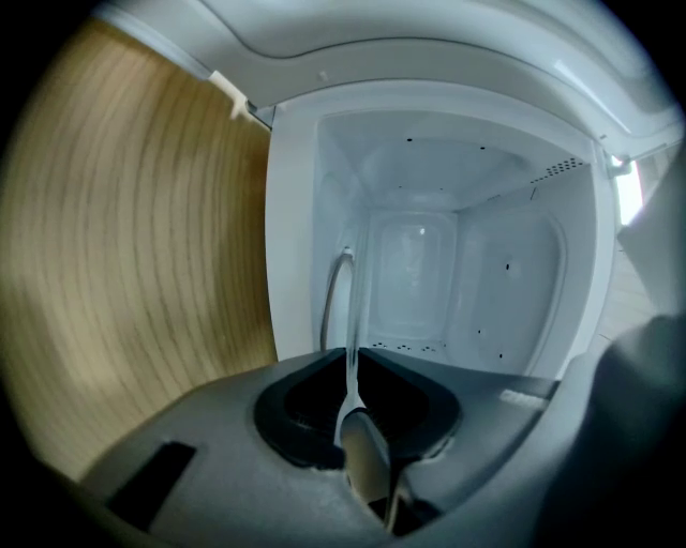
the point at (414, 295) camera distance	0.311 m
the point at (442, 340) camera distance	0.297 m
depth of the point at (419, 264)	0.300 m
